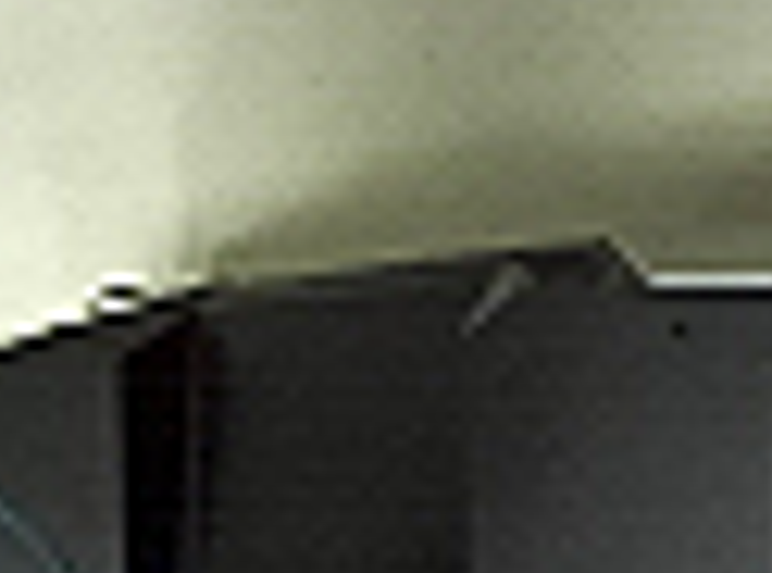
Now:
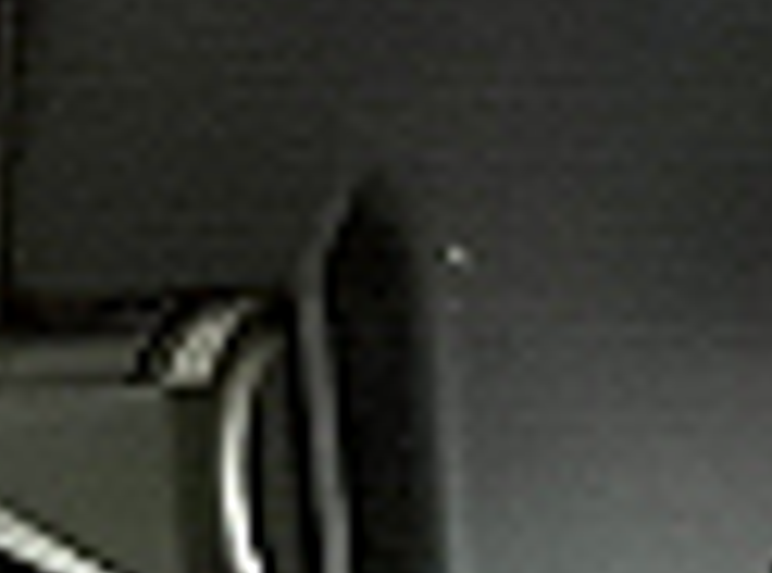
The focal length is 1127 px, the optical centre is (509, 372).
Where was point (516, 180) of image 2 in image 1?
out of view
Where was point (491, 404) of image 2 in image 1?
out of view
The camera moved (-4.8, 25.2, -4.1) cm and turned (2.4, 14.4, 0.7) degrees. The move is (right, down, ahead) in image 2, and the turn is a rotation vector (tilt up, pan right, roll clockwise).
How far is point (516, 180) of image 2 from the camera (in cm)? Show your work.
Same point in image 1: out of view, so can't triangulate
Depth by eye ≈ 41.4 cm
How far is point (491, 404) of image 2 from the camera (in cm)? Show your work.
Same point in image 1: out of view, so can't triangulate
Depth by eye ≈ 41.1 cm
